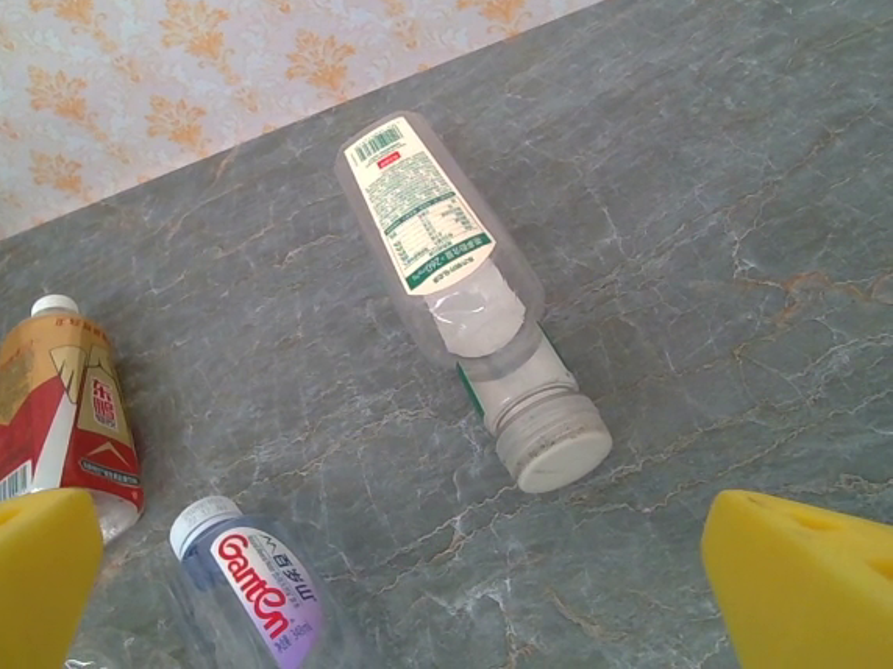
how far forward along the gripper's pointing direction is the Gamcon bottle @ (261, 599) relative to the finger tips 79 mm.
How far forward must the end effector still travel before its fingertips come level with the printed white label @ (441, 256)? 171 mm.
Robot, how far are your fingertips from the red label @ (58, 420)? 286 mm.
how much do i slide the jaws over and up or down so they're lined up on the Gamcon bottle @ (261, 599) 50 mm to the left and 123 mm down.
Tell me the sideways distance I'd have to cover to line up with the printed white label @ (441, 256). 17 mm to the right.
